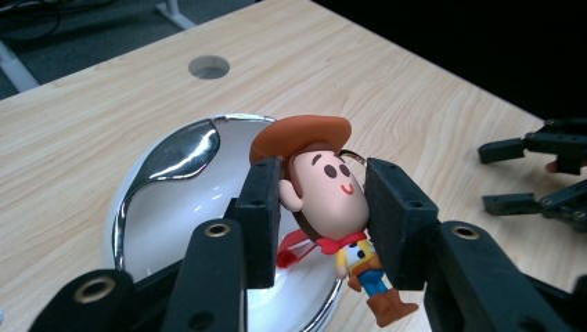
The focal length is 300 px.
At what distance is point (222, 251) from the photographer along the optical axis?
0.214 ft

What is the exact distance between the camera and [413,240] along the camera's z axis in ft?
0.26

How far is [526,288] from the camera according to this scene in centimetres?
5.5

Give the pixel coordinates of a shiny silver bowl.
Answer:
(172, 187)

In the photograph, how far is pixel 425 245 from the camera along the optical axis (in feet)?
0.26

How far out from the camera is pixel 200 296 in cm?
5.3

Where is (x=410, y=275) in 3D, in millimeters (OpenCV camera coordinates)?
(32, 31, 83)

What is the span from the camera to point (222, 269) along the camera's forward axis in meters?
0.06

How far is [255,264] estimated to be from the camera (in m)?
0.08

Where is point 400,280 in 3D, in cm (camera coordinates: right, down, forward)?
(3.0, 3.2, 8.4)

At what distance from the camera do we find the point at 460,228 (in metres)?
0.07
